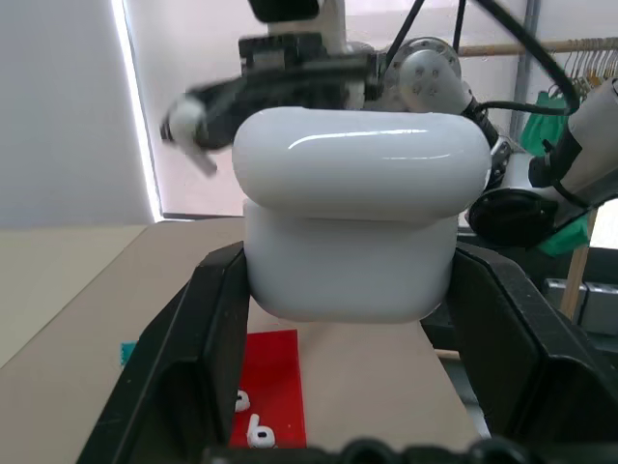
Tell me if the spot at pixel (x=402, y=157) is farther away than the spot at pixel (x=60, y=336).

no

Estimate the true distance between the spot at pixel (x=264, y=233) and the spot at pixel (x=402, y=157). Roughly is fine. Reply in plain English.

I'd say 3 centimeters.

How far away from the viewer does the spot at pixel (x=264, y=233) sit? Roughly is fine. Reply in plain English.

I'd say 9 centimeters.

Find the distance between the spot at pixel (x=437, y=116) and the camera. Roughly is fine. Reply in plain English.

Somewhere near 8 centimeters.

